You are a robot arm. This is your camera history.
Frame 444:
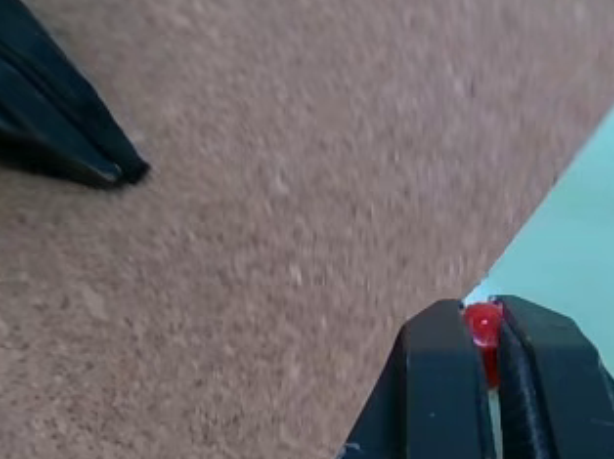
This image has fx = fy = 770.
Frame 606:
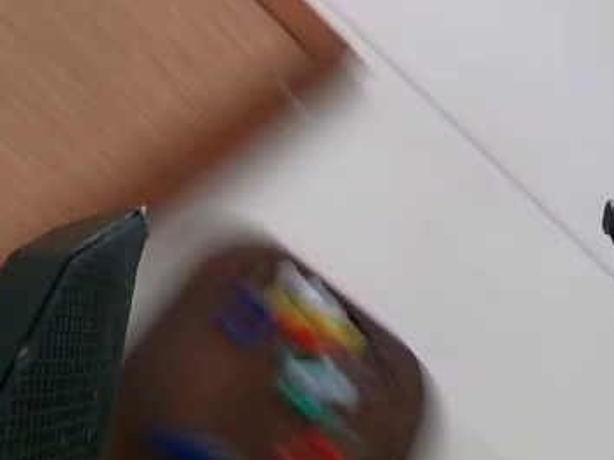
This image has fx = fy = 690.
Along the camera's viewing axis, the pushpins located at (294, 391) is 19.0 cm out.
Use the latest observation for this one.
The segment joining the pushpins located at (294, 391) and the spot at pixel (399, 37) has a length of 17.3 cm.
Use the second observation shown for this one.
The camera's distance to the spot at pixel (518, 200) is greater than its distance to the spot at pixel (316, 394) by 9.5 cm.
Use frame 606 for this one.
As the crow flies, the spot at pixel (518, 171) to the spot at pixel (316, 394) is 15.5 cm.
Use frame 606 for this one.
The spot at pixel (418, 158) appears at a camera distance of 26.8 cm.
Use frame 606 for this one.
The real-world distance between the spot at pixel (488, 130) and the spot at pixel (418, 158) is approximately 5.0 cm.
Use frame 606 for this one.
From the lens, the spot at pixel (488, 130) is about 29.9 cm away.
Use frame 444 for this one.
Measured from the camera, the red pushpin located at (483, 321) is 9.1 cm away.
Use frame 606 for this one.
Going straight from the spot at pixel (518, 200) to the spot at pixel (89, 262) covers 23.7 cm.
